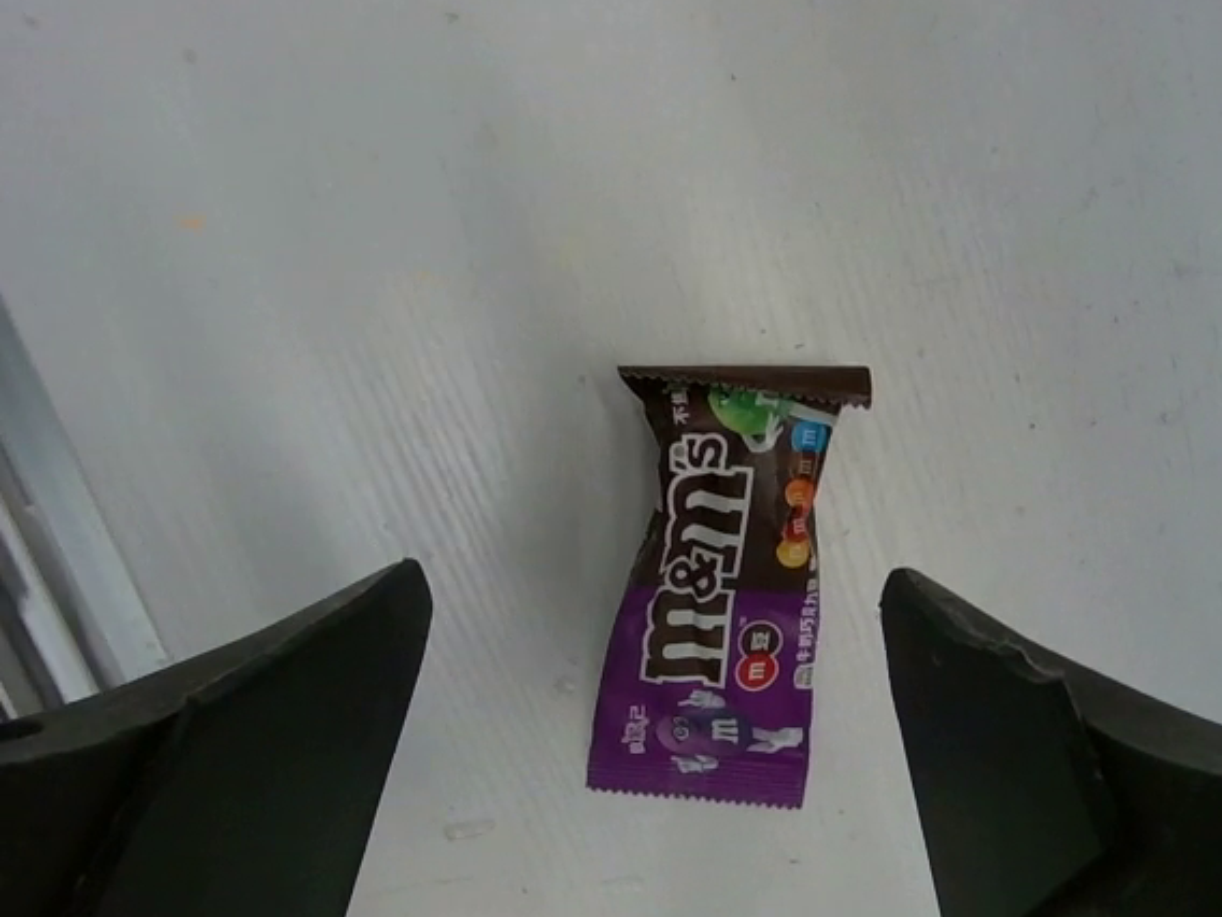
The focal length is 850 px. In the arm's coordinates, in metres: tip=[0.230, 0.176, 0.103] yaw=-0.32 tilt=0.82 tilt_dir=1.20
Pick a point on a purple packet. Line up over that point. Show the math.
Purple packet: pixel (704, 694)
Spot straight below the gripper: (651, 539)
Offset right in the picture: about 0.014 m
Offset up in the picture: about -0.044 m
Picture right, in the arm's axes = (cos(yaw), sin(yaw)) = (cos(-0.32), sin(-0.32)) = (0.949, -0.315)
Picture up, in the arm's axes = (-sin(yaw), cos(yaw)) = (0.315, 0.949)
Move = offset right * picture right + offset up * picture up = 0.014 * (0.949, -0.315) + (-0.044) * (0.315, 0.949) = (-0.001, -0.046) m
Goal = tip + move = (0.230, 0.176) + (-0.001, -0.046) = (0.229, 0.130) m
Distance to move = sqrt((-0.001)^2 + (-0.046)^2) = 0.046 m
Lined up to begin with (within 0.02 m)? 0.046 >= 0.02, so no
